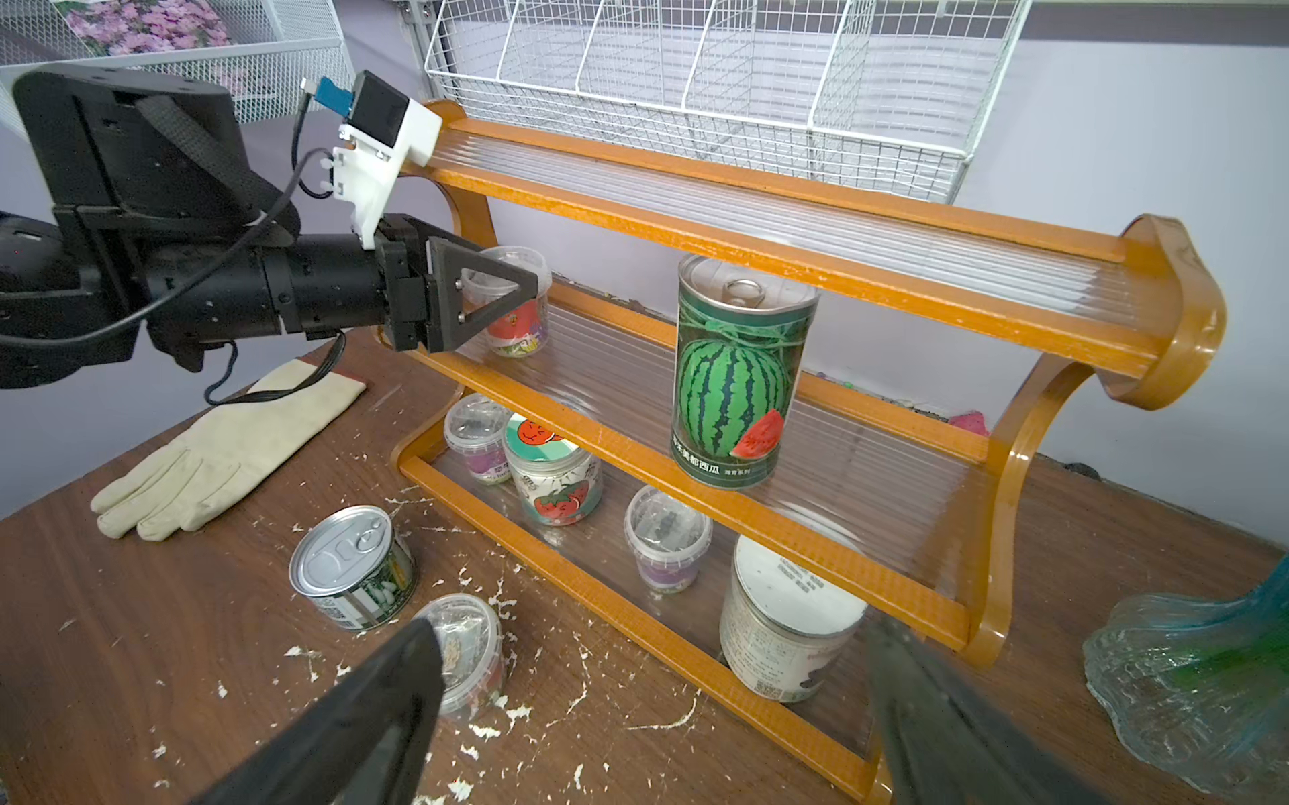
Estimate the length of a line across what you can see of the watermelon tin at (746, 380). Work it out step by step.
Physical span ≈ 6.5 cm
Edge pixels: (676, 362), (792, 392)
Span in the image = √((792 − 676)² + (392 − 362)²) = 120 px
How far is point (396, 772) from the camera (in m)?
0.082
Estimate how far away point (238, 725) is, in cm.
33.4
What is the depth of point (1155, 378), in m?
0.154
